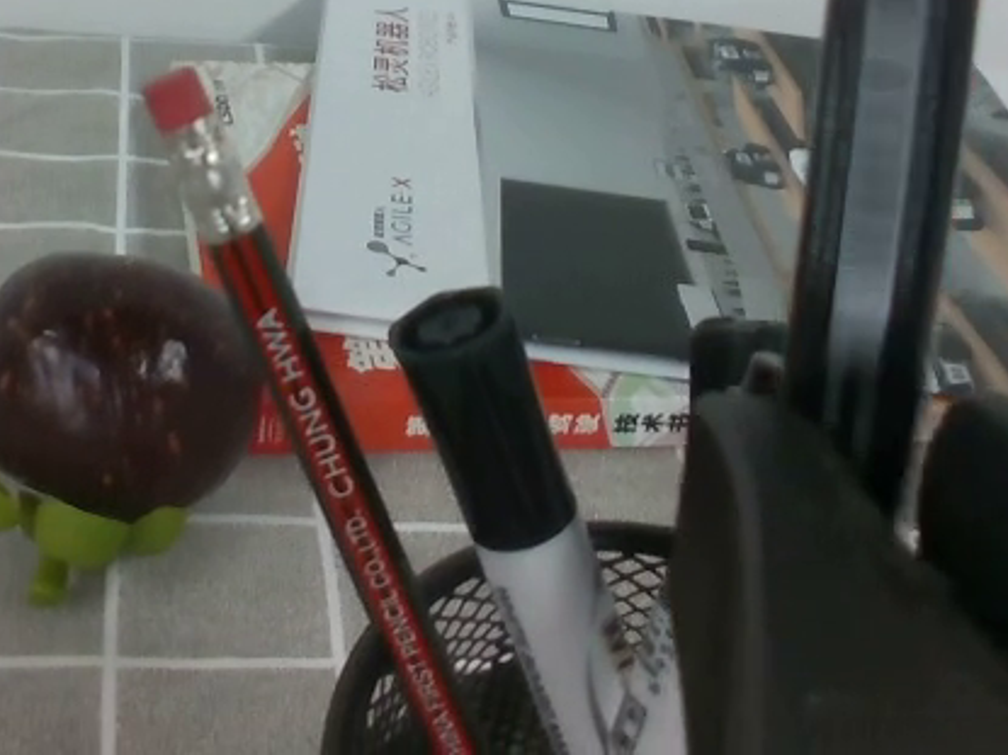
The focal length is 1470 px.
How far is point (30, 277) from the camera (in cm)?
31.7
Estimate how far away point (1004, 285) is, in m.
0.420
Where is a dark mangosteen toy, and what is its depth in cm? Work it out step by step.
Location: (112, 384)
Edge pixels: (97, 568), (120, 258)
Size in the image = sqrt((120 - 97)^2 + (568 - 258)^2) = 311 px
Actual size ≈ 6.5 cm
Depth = focal length * actual size / size in the image = 1470 * 6.5 / 311 = 30.7 cm
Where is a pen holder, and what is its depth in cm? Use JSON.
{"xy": [367, 712], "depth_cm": 18.6}
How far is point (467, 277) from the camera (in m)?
0.390
